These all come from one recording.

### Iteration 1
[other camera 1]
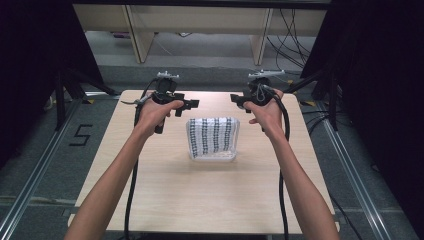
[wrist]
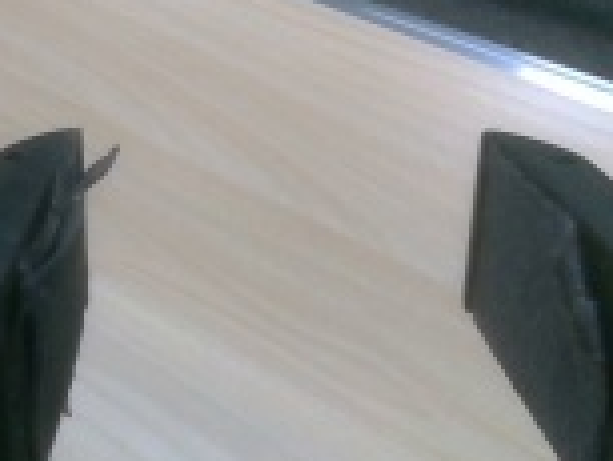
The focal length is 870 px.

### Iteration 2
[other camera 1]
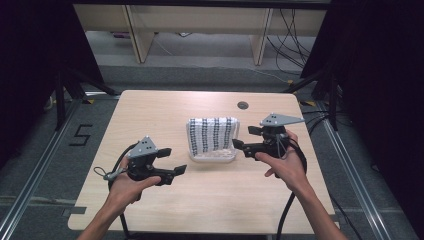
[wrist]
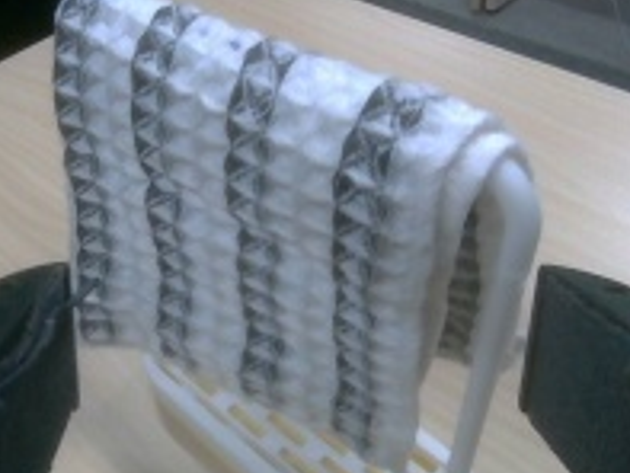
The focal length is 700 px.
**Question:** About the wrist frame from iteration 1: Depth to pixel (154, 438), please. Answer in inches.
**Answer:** 12.4 inches

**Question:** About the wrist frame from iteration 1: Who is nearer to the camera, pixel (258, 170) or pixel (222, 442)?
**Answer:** Pixel (222, 442)

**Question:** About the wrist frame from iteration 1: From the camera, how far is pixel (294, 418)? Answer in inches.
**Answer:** 12.6 inches

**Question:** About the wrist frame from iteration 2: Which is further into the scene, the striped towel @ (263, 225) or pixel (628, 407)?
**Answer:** The striped towel @ (263, 225)

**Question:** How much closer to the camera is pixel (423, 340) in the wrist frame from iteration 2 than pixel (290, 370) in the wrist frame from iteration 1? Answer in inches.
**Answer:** 5.6 inches

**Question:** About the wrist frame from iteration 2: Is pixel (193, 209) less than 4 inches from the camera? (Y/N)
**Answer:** N

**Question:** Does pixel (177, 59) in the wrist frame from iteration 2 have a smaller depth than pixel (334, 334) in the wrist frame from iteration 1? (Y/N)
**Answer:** Y

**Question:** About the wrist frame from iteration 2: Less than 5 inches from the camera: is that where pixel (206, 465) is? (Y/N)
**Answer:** N

